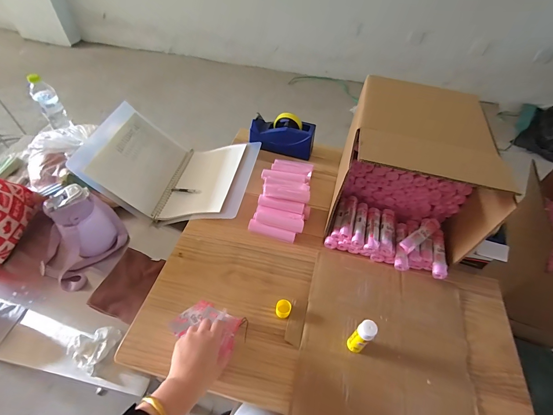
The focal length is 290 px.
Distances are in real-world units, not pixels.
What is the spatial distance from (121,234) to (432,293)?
78.8cm

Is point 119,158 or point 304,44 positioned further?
point 304,44

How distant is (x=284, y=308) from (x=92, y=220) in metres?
0.499

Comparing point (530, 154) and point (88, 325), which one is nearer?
point (88, 325)

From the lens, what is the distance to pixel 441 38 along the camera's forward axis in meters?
1.923

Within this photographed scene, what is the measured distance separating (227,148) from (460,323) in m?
0.770

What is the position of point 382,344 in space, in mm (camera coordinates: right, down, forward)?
(214, 277, 594)

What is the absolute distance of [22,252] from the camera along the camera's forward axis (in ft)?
2.543

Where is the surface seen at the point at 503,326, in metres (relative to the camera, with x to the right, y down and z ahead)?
(0.486, 0.255, 0.631)

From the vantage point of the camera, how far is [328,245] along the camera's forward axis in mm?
720

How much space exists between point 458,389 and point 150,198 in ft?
2.850

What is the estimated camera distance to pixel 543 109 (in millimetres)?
2040

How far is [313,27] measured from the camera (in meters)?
2.147

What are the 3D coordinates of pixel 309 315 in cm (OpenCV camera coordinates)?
(7.0, 22.9, 62.5)

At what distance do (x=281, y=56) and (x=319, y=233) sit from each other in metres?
1.983

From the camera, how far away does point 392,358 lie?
58.2 centimetres

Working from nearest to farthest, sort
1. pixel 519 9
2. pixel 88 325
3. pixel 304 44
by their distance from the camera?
pixel 88 325
pixel 519 9
pixel 304 44

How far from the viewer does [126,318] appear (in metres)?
0.656

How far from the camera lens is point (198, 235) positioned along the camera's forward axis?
0.731m

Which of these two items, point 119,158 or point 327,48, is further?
point 327,48

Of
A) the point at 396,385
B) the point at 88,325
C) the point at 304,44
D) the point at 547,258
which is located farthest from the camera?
the point at 304,44

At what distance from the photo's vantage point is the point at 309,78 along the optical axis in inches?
89.85

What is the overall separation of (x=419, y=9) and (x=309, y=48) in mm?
752
